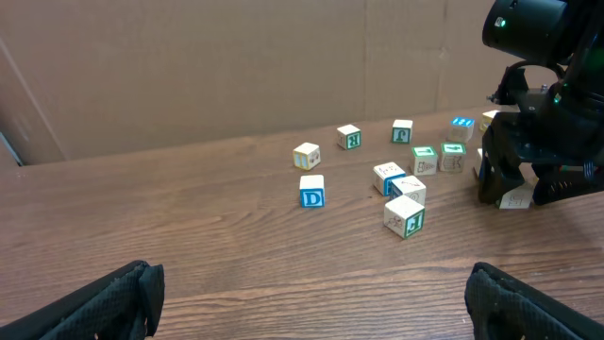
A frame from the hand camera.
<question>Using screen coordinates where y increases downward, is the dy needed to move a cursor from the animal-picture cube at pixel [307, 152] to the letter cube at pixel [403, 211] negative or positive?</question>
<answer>positive</answer>
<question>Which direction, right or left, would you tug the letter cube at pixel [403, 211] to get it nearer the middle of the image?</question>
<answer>left</answer>
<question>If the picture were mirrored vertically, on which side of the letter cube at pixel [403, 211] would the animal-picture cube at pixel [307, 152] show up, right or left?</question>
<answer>left</answer>
